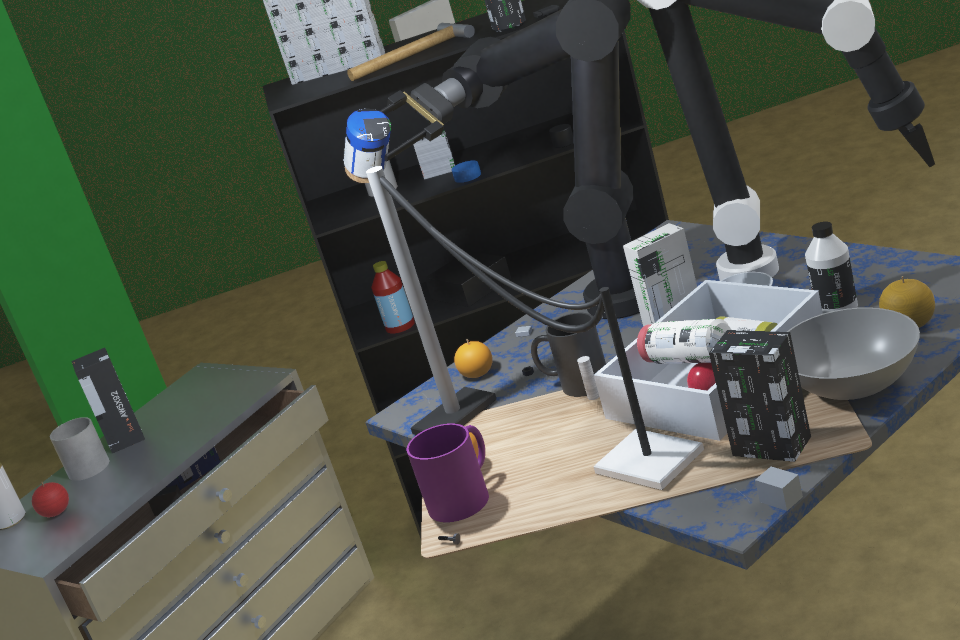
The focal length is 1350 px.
Q: The box seen at <660, 271> is how far from the camera? Round it.
A: 7 feet.
Q: distance from camera to the jar seen at <680, 340>? Round it.
A: 6 feet.
Q: Guess how far the block seen at <779, 488> is from the lens. Round it.
A: 5 feet.
